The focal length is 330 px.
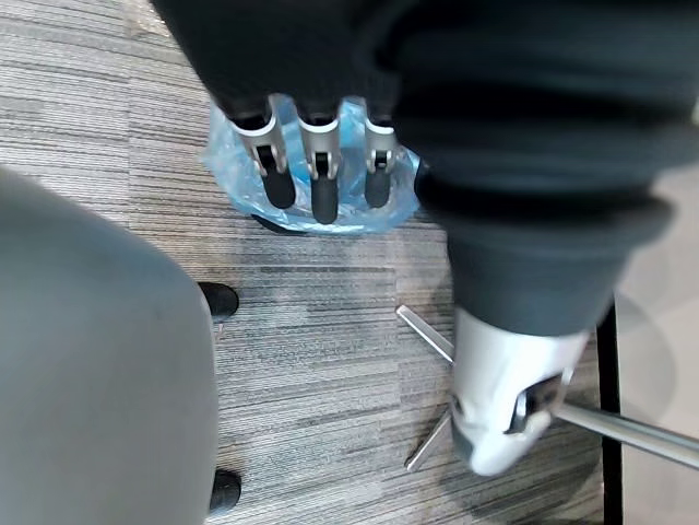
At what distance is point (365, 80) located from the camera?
62 mm

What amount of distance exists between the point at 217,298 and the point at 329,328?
206mm

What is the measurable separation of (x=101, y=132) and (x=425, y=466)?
0.826 m

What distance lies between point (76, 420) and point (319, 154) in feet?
0.394

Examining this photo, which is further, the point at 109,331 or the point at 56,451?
the point at 109,331

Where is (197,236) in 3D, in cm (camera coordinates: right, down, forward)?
(-26.5, -5.7, 53.8)

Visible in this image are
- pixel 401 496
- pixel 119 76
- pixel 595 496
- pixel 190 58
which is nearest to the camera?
pixel 190 58

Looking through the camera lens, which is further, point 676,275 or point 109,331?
point 676,275

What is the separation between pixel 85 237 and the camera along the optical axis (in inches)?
4.27

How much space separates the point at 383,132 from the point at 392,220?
216 mm

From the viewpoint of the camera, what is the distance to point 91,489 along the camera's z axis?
0.295ft

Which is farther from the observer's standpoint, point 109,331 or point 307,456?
point 307,456

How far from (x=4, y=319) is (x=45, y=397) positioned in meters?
0.022

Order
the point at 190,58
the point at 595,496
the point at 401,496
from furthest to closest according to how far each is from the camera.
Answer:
the point at 595,496 > the point at 401,496 > the point at 190,58

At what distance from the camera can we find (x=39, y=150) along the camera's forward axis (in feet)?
1.526

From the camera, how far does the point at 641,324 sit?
30.62 inches

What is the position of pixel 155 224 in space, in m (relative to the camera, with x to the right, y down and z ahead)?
(-0.319, -0.073, 0.516)

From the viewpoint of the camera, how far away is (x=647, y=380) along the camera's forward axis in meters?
0.767

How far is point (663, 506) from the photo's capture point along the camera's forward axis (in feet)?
2.383

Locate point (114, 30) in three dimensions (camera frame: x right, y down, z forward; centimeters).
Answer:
(-38.2, -37.5, 50.7)

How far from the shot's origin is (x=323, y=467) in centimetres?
60.1

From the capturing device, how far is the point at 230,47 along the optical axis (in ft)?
0.197

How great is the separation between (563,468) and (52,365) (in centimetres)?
105.7
